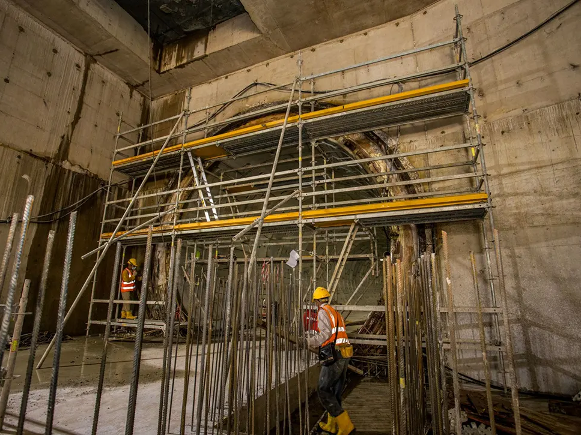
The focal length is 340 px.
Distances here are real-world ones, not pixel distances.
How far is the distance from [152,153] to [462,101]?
6.48 metres

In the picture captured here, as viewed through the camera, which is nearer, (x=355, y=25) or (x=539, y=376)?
(x=539, y=376)

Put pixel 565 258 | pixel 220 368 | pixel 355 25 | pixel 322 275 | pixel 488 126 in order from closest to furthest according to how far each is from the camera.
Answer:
1. pixel 220 368
2. pixel 565 258
3. pixel 488 126
4. pixel 355 25
5. pixel 322 275

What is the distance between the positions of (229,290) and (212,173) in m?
6.71

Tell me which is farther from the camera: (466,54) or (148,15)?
(148,15)

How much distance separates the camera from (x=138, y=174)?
9.05 meters

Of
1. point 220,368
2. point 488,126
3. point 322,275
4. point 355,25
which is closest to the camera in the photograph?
point 220,368

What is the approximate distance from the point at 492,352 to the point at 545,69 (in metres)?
4.57

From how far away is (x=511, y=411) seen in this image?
4061mm

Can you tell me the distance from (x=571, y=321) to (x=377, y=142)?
165 inches

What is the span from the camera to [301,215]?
5.66 meters

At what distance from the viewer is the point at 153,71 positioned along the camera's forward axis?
30.2 ft

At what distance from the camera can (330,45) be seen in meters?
7.86

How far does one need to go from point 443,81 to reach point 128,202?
8205 mm

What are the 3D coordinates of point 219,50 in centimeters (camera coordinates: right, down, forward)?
(-176, -411, 829)

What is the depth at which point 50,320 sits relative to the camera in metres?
7.41

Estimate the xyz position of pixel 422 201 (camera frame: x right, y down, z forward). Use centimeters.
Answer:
(196, -24, 506)

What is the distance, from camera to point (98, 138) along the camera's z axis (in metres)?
8.77

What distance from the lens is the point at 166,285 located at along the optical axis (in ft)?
26.7

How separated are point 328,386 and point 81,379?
10.3 feet

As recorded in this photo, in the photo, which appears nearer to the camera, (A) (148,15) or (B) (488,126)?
(B) (488,126)

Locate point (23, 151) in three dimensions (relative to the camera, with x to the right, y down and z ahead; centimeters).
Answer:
(-574, -142, 718)

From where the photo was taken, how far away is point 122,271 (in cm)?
835
